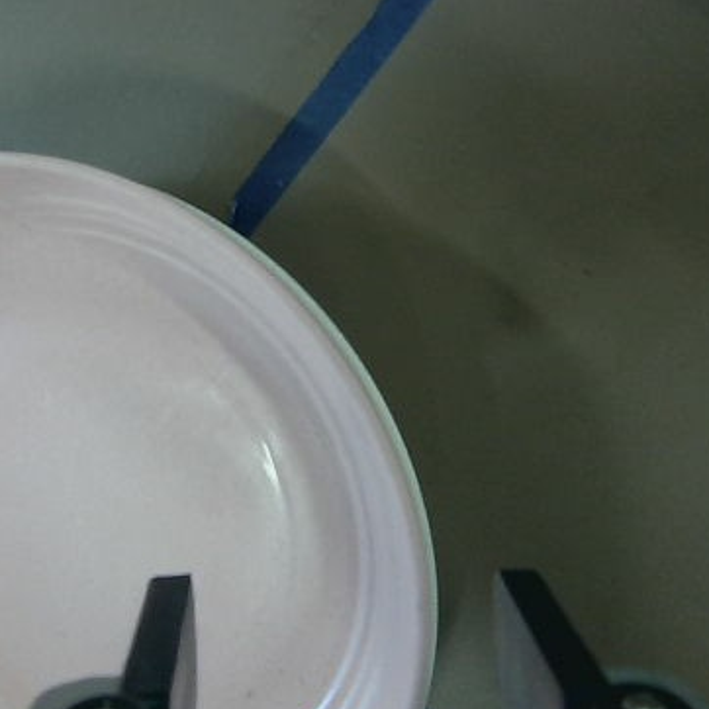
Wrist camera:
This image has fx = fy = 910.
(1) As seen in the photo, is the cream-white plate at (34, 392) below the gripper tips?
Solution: no
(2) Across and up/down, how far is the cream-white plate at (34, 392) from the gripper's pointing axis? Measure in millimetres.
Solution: left 79 millimetres; up 20 millimetres
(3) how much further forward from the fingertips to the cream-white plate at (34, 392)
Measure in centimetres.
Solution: 9.6 centimetres
